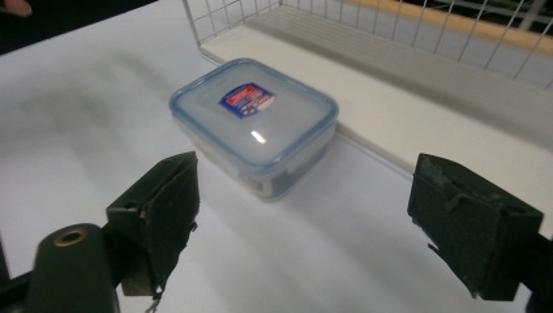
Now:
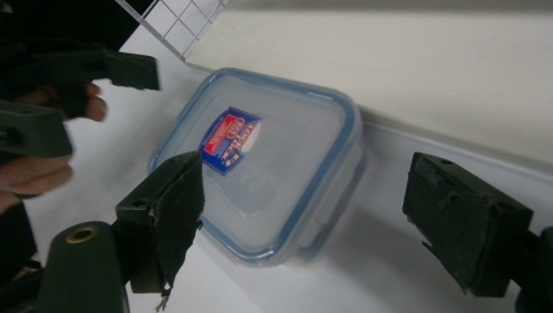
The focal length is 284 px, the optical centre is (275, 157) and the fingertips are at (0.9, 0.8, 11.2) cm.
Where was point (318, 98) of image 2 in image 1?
[316, 97]
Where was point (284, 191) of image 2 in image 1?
[282, 137]
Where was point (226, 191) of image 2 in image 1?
[240, 128]
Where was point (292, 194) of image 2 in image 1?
[288, 139]
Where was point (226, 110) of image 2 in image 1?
[248, 82]
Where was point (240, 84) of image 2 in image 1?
[260, 72]
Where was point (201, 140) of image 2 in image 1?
[225, 94]
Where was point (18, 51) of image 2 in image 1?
out of view
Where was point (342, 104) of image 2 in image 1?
[330, 104]
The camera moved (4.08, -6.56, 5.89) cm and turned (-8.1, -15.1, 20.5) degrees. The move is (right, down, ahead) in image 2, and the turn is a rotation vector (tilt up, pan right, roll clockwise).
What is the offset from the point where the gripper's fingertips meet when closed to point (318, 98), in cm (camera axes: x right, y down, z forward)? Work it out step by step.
Match in image 1: (316, 97)
Lens distortion: small
Without the rotation = (316, 97) rotated by (8.1, 15.1, -20.5) degrees = (365, 22)
Shift in y = 22 − 98 = -76 px
Pixels from centre = 22 − 157 = -135 px
Depth = (focal length × move down − pixels from centre × move ahead) ÷ shift = (284 × (-6.56) − (-135) × 5.89) ÷ (-76) = (-1863.04 − (-795.15)) ÷ (-76) = -1067.89 ÷ (-76) = 14.1 cm
Right of the camera = (x − centre x) × depth ÷ focal length = (318 − 275) × 14.1 ÷ 284 = 2.1 cm
Down from the camera = (y − centre y) × depth ÷ focal length = (98 − 157) × 14.1 ÷ 284 = -2.9 cm
From the fingertips = (right, down, depth) − fingertips = (2.1, -2.9, 14.1) − (0.9, 0.8, 11.2) = (1.2, -3.7, 2.9) cm
Would the fingertips close on that exact spot? no
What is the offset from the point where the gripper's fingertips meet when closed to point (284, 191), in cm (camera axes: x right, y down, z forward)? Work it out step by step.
Match in image 1: (282, 137)
Lens distortion: small
Without the rotation = (282, 137) rotated by (8.1, 15.1, -20.5) degrees = (343, 80)
Shift in y = 80 − 191 = -111 px
Pixels from centre = 80 − 157 = -77 px
Depth = (focal length × move down − pixels from centre × move ahead) ÷ shift = (284 × (-6.56) − (-77) × 5.89) ÷ (-111) = (-1863.04 − (-453.53)) ÷ (-111) = -1409.51 ÷ (-111) = 12.7 cm
Right of the camera = (x − centre x) × depth ÷ focal length = (284 − 275) × 12.7 ÷ 284 = 0.4 cm
Down from the camera = (y − centre y) × depth ÷ focal length = (191 − 157) × 12.7 ÷ 284 = 1.5 cm
From the fingertips = (right, down, depth) − fingertips = (0.4, 1.5, 12.7) − (0.9, 0.8, 11.2) = (-0.5, 0.7, 1.5) cm
Would the fingertips close on that exact spot? maybe
